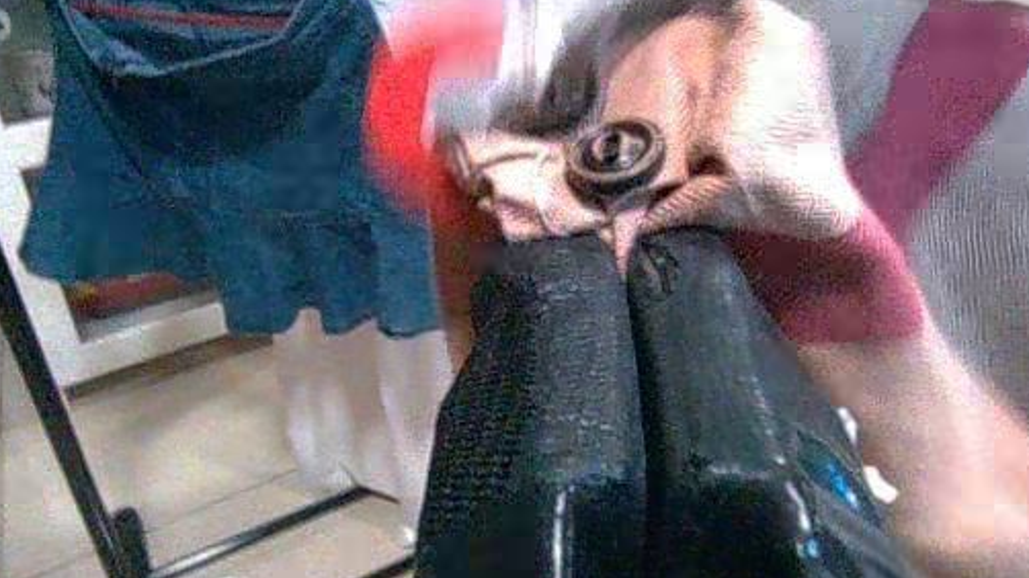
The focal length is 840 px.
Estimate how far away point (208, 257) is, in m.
0.813
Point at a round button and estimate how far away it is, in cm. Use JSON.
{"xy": [613, 160], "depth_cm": 9.1}
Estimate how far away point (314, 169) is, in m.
0.740
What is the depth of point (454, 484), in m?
0.062
